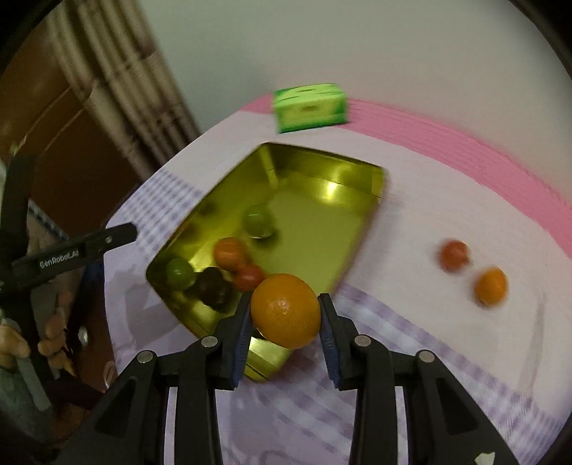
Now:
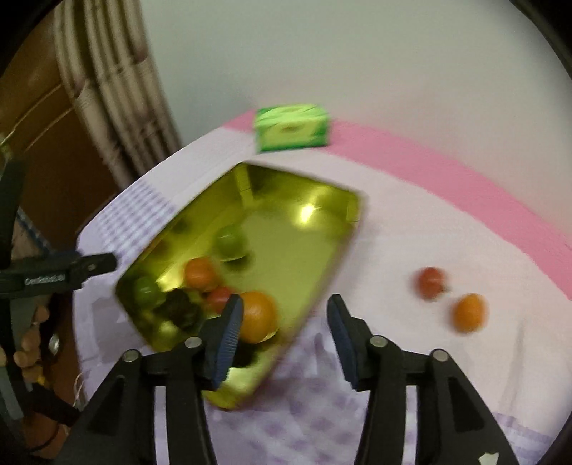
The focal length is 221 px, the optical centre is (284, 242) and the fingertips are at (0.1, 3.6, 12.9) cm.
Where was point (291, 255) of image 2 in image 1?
[319, 231]
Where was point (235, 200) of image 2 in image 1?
[261, 180]
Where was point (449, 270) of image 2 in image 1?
[471, 242]
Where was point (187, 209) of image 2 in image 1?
[213, 192]
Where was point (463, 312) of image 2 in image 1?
[485, 286]
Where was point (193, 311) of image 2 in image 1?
[224, 290]
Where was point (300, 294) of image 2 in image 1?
[328, 269]
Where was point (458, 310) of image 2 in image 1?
[480, 284]
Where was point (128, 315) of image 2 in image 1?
[160, 297]
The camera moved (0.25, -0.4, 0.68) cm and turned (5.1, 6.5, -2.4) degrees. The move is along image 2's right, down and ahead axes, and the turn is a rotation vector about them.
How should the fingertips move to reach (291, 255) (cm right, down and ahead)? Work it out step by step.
Match in image 1: (319, 231)
Lens distortion: small
Corrected for the turn = (319, 231) rotated by (-5.1, -6.5, 2.4) degrees = (294, 252)
Disparity in x = 294 - 291 = 3 px, too small to triangulate
Depth ≈ 23.3 cm
Right of the camera = (x - centre x) · depth / focal length = (291 - 284) · 23.3 / 221 = 0.7 cm
Down from the camera = (y - centre y) · depth / focal length = (255 - 242) · 23.3 / 221 = 1.4 cm
From the fingertips = (right, down, depth) - fingertips = (0.7, 1.4, 23.3) - (0.1, 3.6, 12.9) = (0.6, -2.2, 10.4) cm
Between the fingers? no
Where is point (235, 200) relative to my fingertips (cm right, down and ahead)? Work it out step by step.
Match in image 1: (261, 180)
Lens distortion: small
Corrected for the turn = (261, 180) rotated by (-5.1, -6.5, 2.4) degrees = (238, 198)
Disparity in x = 238 - 235 = 3 px, too small to triangulate
Depth ≈ 29.7 cm
Right of the camera ≈ -6.8 cm
Down from the camera ≈ -5.8 cm
From the fingertips = (right, down, depth) - fingertips = (-6.8, -5.8, 29.7) - (0.1, 3.6, 12.9) = (-6.9, -9.4, 16.8) cm
Between the fingers? no
